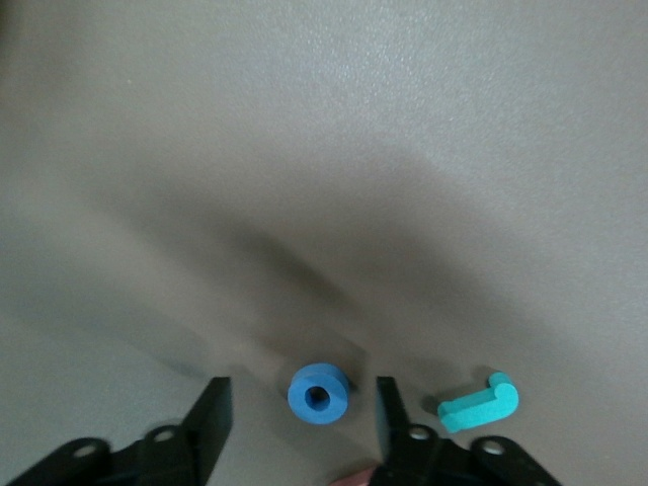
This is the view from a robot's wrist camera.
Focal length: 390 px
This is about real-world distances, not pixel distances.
Euclidean distance the point at [397, 275] to the point at [584, 143]: 78 mm
the point at [114, 239]/the point at [584, 143] farther from lens: The point at [114, 239]
lens-to-point at [175, 70] distance: 139 mm
the point at [529, 74]-the point at [58, 200] closer to camera: The point at [529, 74]
measured depth of the point at [167, 95]: 141 mm
